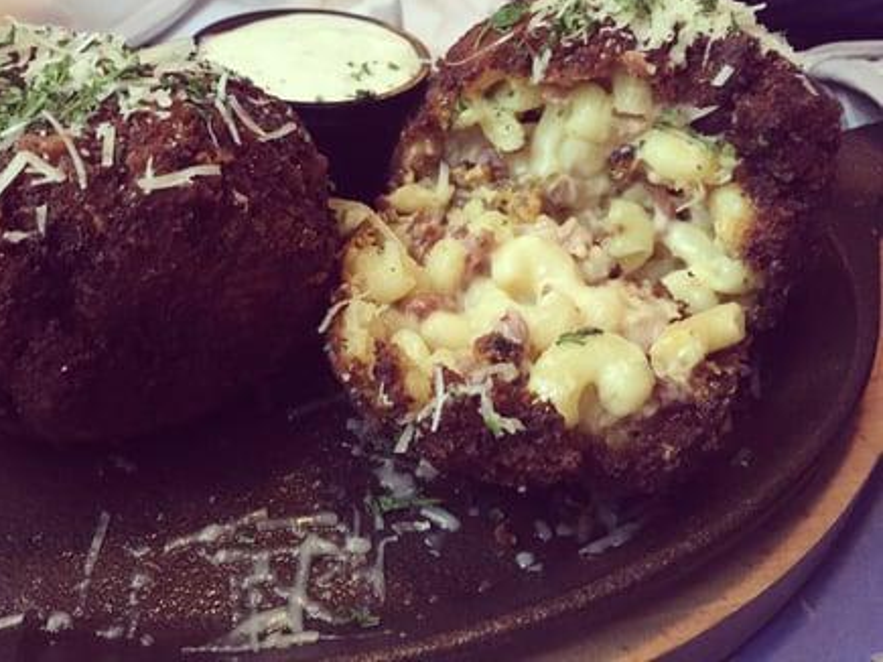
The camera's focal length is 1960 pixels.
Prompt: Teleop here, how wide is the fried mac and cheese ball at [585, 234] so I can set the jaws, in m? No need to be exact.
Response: 0.12 metres.

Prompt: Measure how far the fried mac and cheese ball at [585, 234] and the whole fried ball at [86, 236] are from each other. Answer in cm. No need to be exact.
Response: 12 centimetres.

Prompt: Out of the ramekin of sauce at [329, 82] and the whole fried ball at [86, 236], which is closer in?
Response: The whole fried ball.

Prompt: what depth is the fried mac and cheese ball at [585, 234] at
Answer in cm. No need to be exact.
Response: 45 centimetres.

